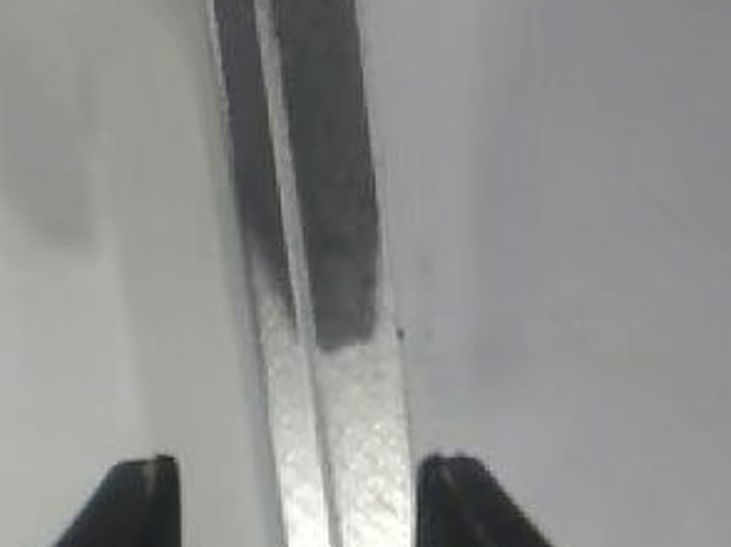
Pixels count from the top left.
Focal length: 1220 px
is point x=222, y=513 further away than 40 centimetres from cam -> no
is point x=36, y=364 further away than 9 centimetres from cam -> yes
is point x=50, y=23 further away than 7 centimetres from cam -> yes
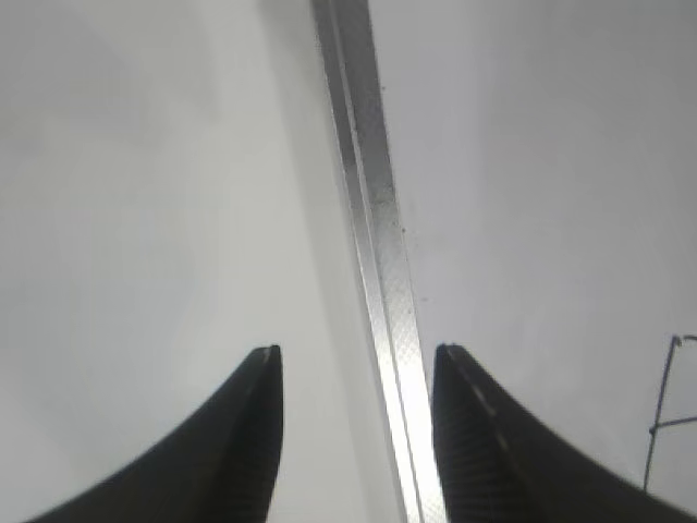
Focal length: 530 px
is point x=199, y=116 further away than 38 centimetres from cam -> no
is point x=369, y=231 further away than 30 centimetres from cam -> no
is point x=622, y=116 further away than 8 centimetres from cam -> yes
